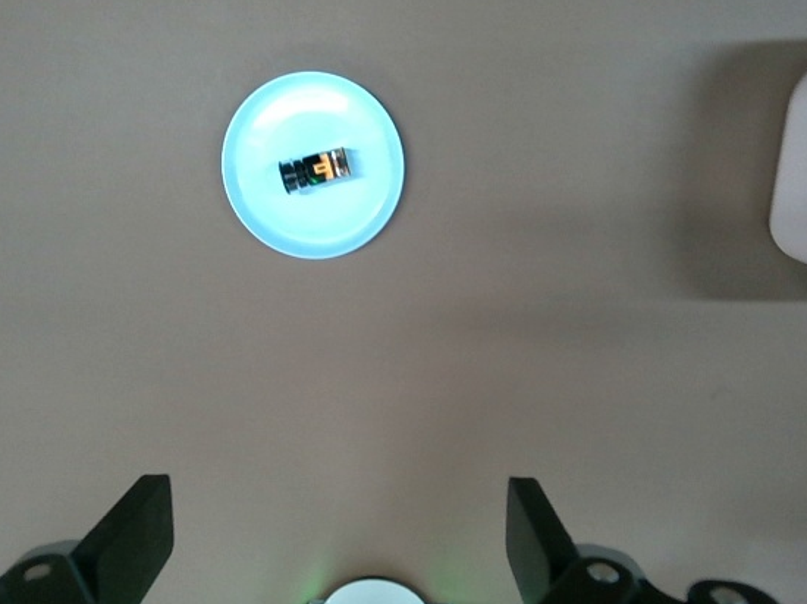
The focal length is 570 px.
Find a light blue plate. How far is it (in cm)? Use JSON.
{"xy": [304, 115], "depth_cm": 57.3}
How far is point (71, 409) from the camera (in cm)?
68.3
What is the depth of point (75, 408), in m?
0.68
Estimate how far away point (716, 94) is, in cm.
55.4
